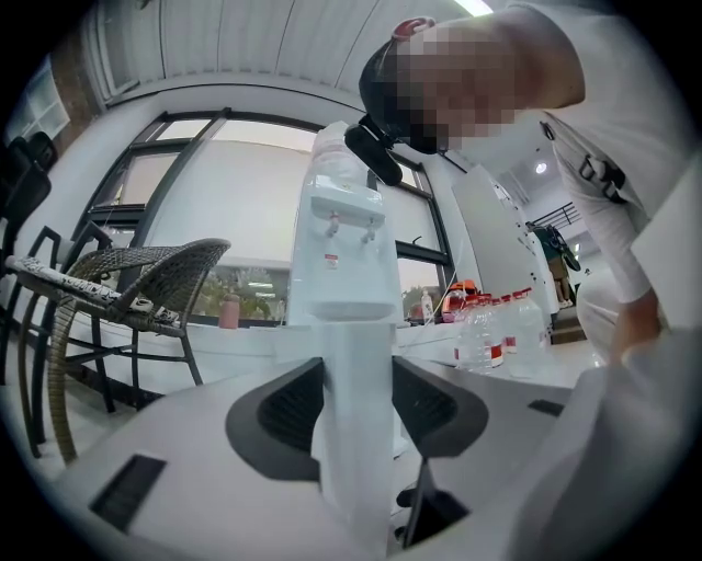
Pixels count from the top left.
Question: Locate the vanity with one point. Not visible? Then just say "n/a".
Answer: n/a

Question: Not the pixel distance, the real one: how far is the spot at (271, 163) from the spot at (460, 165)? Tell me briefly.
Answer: The spot at (271, 163) and the spot at (460, 165) are 2.67 m apart.

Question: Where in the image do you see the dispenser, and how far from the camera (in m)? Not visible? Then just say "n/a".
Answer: (346, 251), 0.46 m

